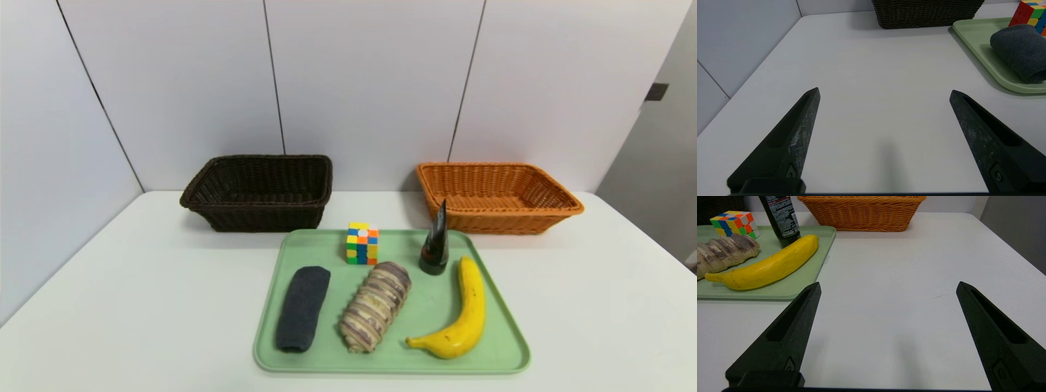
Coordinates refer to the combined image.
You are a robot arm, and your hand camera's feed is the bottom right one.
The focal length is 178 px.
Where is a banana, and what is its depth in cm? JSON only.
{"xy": [768, 267], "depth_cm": 26.9}
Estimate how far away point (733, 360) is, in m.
0.192
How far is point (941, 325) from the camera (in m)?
0.227
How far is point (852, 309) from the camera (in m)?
0.248
